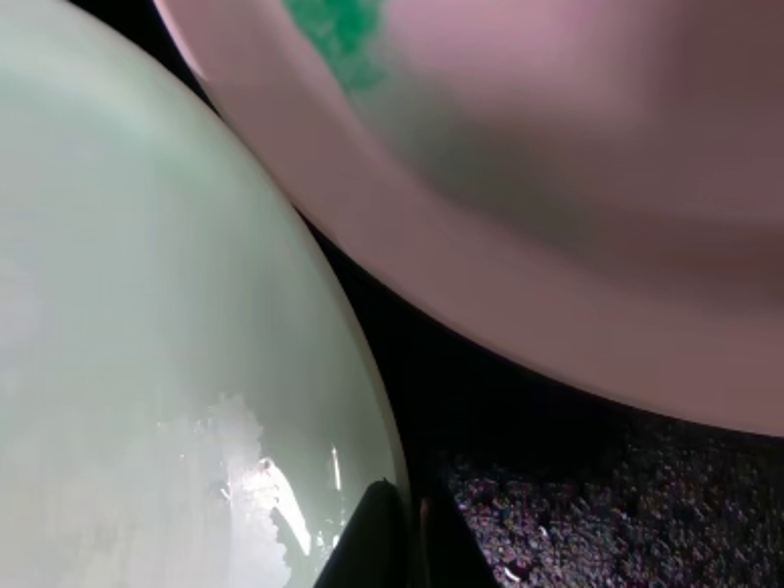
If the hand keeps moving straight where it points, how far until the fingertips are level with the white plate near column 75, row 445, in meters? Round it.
Close to 0.03 m.
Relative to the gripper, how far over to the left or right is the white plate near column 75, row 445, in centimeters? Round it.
Approximately 6 cm left.
